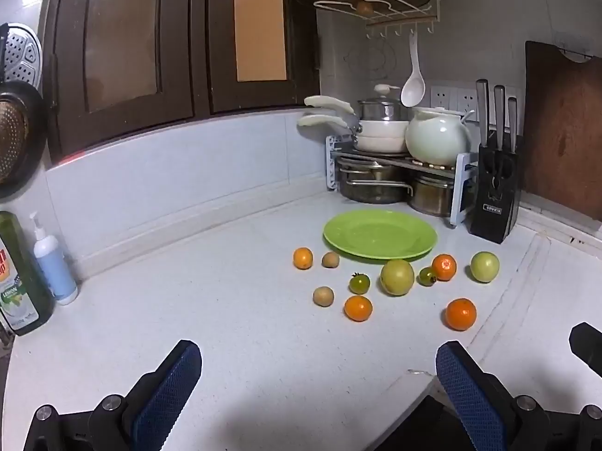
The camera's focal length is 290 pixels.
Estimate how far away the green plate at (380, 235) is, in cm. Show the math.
Actual size ≈ 22.3 cm
Opposite edges: (322, 234), (436, 234)
Size in the image = 436 - 322 = 114 px
Depth = focal length * actual size / size in the image = 290 * 22.3 / 114 = 56.7 cm
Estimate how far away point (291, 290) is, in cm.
41.6
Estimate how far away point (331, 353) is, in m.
0.309
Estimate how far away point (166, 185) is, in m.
0.537
